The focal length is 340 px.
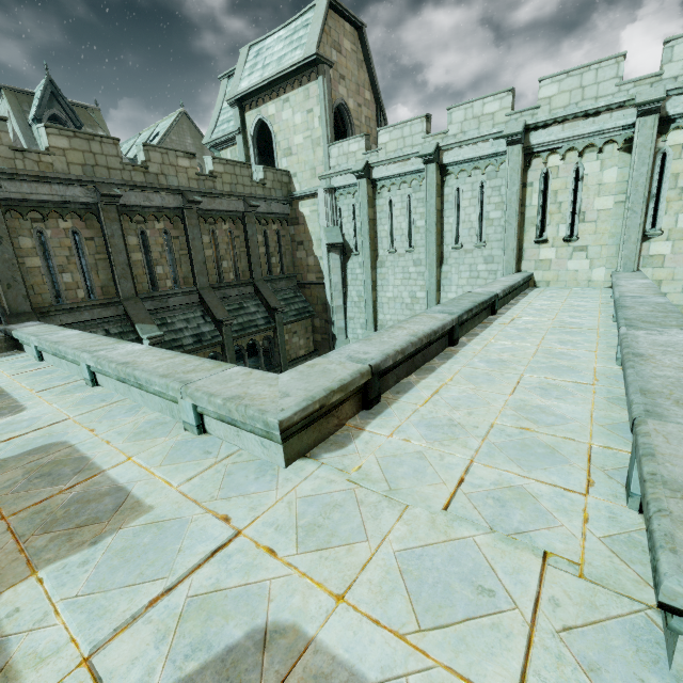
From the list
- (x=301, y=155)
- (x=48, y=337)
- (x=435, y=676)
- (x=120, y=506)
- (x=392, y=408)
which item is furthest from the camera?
(x=301, y=155)

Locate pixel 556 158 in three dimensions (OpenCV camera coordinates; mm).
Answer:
(7704, -6557, 12234)

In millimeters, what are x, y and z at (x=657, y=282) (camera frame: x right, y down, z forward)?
(10554, -1976, 11391)

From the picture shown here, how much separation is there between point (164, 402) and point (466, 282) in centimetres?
1358

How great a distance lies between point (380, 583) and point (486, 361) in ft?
14.4

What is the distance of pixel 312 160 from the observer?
59.4ft

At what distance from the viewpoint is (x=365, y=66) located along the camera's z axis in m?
19.6

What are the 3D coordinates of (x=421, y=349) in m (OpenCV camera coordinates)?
(1.27, 0.13, 5.46)

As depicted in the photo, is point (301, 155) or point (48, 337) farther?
point (301, 155)

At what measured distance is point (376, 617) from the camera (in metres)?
1.85

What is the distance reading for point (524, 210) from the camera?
1320 centimetres

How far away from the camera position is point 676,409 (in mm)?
2645

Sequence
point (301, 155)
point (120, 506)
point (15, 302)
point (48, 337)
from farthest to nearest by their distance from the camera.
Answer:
1. point (301, 155)
2. point (15, 302)
3. point (48, 337)
4. point (120, 506)

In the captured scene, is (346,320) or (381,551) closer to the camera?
(381,551)

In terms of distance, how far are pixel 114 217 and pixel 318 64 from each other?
1199 centimetres

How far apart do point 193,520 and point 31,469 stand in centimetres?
225

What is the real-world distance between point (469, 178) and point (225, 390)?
14.2 metres

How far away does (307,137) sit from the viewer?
1789 cm

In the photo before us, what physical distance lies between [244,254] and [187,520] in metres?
16.5

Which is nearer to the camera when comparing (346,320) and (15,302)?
(15,302)

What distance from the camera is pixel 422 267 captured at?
52.9ft

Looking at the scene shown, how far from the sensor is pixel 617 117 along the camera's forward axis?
10.9m

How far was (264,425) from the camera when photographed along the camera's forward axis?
307 centimetres
